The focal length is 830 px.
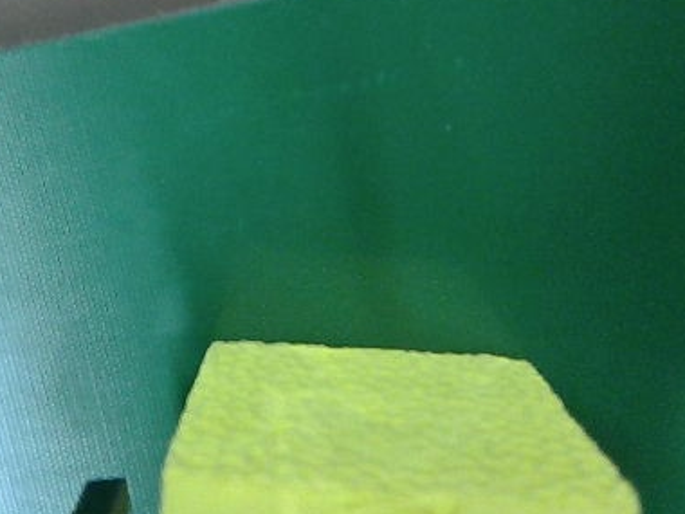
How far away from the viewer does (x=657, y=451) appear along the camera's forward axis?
0.166 metres

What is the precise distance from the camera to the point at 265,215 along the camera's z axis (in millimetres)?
153

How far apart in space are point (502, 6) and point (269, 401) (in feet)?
0.259

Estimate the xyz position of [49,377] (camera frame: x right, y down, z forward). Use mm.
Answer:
(-56, 23, 158)

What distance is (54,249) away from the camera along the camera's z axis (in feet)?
0.502

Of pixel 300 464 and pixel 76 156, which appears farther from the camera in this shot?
pixel 76 156

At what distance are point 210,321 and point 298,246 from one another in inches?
0.87

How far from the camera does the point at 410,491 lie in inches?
4.40

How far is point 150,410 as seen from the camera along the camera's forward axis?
0.160 m

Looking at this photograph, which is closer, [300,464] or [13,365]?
[300,464]

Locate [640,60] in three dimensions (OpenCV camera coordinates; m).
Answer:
(0.053, -0.035, 0.150)

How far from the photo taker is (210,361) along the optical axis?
0.488 feet

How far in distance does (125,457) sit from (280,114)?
0.238 ft

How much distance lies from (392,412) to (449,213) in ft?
0.132

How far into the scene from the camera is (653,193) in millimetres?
156

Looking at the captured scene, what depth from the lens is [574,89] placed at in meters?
0.151

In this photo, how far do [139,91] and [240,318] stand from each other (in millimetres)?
46

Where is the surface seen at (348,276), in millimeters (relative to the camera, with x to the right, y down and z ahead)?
(1, 4, 157)

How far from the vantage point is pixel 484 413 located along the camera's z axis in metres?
0.137

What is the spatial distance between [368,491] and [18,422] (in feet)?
0.268
